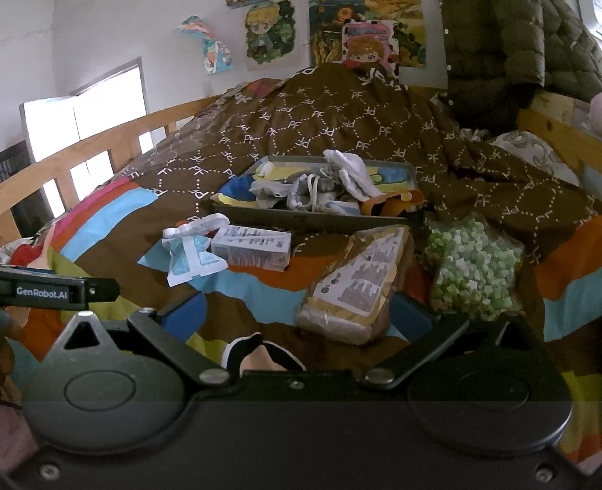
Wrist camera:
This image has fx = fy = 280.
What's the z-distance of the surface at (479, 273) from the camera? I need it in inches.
9.6 in.

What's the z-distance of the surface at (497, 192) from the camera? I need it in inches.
15.4 in.

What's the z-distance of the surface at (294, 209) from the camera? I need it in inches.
16.5 in.

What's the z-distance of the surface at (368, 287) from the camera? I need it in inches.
9.5 in.

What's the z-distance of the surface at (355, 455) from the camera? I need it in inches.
1.4 in.

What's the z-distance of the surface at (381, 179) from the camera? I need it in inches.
21.9 in.

